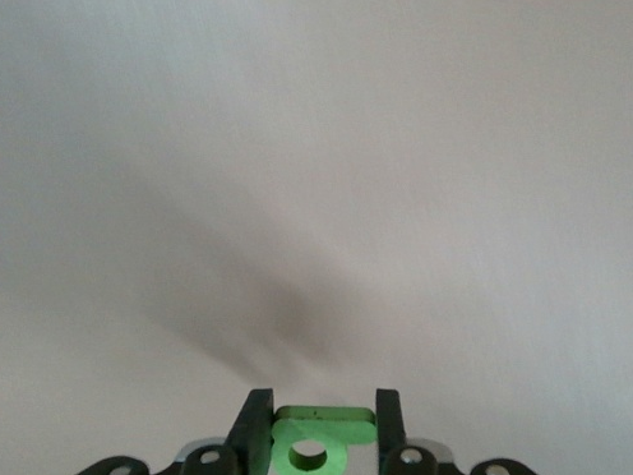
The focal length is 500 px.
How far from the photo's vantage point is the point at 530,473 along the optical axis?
0.106 m

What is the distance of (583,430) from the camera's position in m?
0.199

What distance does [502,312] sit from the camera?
0.195 meters

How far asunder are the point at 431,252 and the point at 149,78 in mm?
127

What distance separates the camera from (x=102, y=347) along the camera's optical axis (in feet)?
0.670

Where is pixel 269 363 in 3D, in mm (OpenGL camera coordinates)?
(-19, -51, -202)

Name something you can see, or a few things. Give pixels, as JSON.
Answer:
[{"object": "green p-like letter", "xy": [312, 444]}]

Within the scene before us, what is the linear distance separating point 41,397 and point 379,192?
0.161m

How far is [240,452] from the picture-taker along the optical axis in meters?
0.124

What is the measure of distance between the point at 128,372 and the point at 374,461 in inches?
4.26

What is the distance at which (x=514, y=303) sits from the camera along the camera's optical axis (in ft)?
0.637

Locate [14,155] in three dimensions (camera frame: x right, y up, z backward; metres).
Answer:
(-0.115, 0.031, -0.198)

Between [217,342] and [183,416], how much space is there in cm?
3.5

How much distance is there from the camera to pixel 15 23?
19.3 cm

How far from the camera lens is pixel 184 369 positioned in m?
0.204
